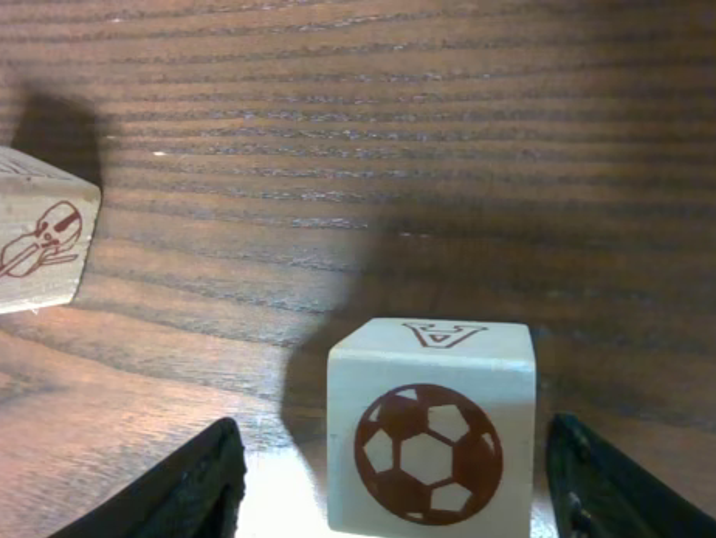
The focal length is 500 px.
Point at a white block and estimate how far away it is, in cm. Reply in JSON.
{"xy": [431, 379], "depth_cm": 7.1}
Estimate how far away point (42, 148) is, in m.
0.120
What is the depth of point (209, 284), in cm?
11.2
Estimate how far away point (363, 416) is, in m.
0.074
